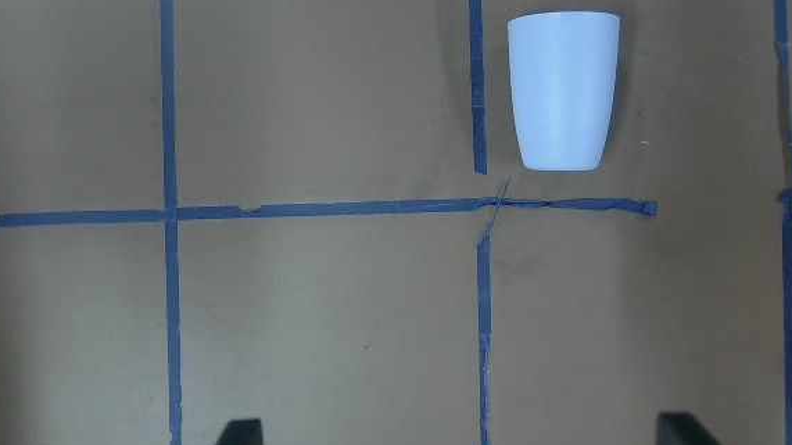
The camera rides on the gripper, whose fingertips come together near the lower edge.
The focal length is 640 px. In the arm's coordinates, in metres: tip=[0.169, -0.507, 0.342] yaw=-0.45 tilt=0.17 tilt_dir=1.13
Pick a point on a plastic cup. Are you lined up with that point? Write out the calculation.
Plastic cup: at (563, 51)
Going straight down, the gripper lands at: (429, 301)
Offset right in the image ≈ 0.093 m
Offset up in the image ≈ 0.173 m
Image right, in the arm's axes = (cos(yaw), sin(yaw)) = (cos(-0.45), sin(-0.45)) = (0.900, -0.435)
Image up, in the arm's axes = (-sin(yaw), cos(yaw)) = (0.435, 0.900)
Move = offset right × image right + offset up × image up = 0.093 × (0.900, -0.435) + 0.173 × (0.435, 0.900) = (0.159, 0.115) m
Goal = tip + move = (0.169, -0.507) + (0.159, 0.115) = (0.328, -0.392) m
Length of the move = √(0.159² + 0.115²) = 0.196 m
Lined up (within 0.02 m)? 0.196 ≥ 0.02, so no
